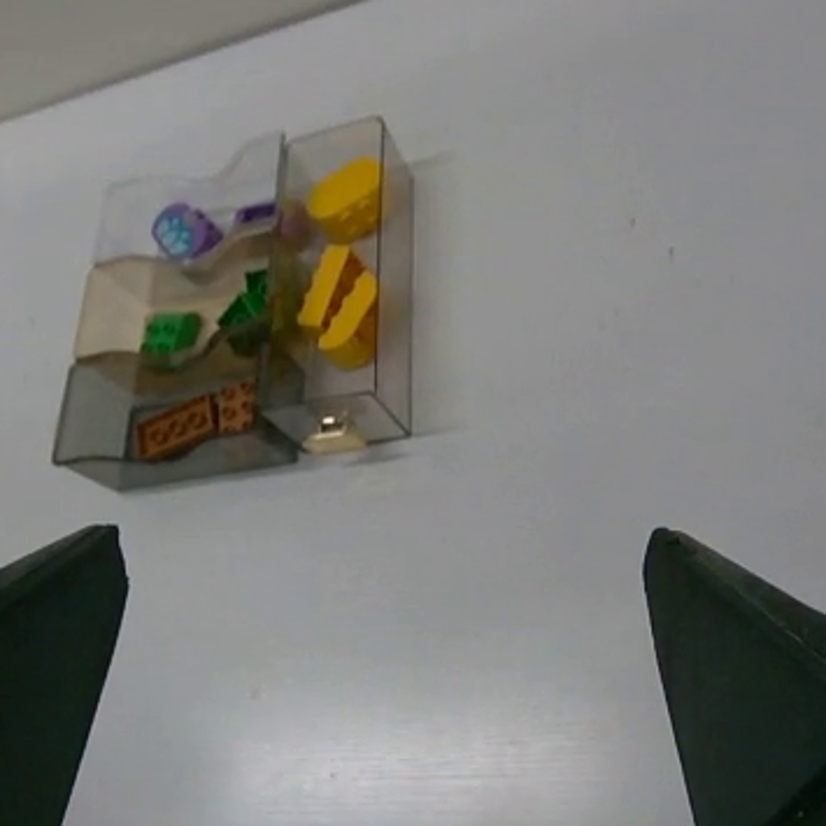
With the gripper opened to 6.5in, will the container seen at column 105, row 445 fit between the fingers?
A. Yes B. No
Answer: B
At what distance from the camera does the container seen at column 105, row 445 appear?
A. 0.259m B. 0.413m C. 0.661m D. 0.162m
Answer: C
